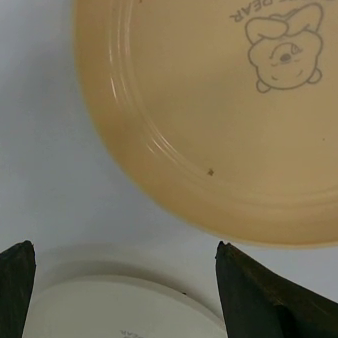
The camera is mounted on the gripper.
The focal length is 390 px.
> Which way is the orange plate at (268, 93), left or right of the gripper jaws? Answer in a sentence.
Measured against the claw, the orange plate at (268, 93) lies right.
> How deep is the orange plate at (268, 93) relative to the fingertips, in the gripper's pointing direction? Answer in a sentence.
Along where the gripper points, the separation between its tips and the orange plate at (268, 93) is 3.3 inches.
